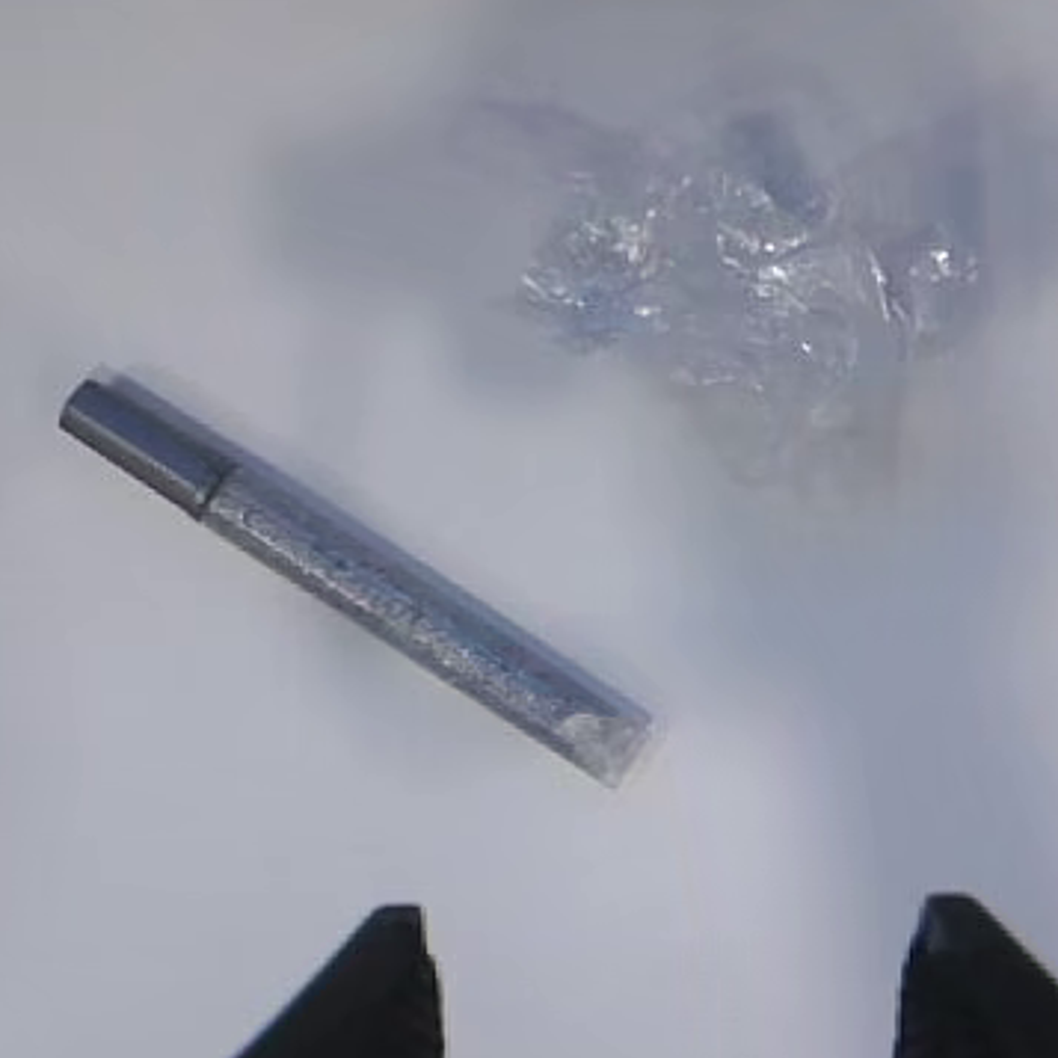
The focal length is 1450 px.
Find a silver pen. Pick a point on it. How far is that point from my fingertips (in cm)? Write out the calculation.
Where the fingertips would meet: pixel (660, 944), depth ≈ 12.1 cm
Silver pen: pixel (265, 514), depth ≈ 28.7 cm
Ahead = object depth - fingertip depth = 28.7 - 12.1 = 16.6 cm
Right of the fingertips ≈ -7.9 cm
Down from the fingertips ≈ -5.0 cm
Distance = sqrt(ahead^2 + right^2 + down^2) = sqrt(16.6^2 + (-7.9)^2 + (-5.0)^2) = 19.1 cm
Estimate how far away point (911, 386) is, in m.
0.290
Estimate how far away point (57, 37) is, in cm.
28.3
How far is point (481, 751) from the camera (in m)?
0.305
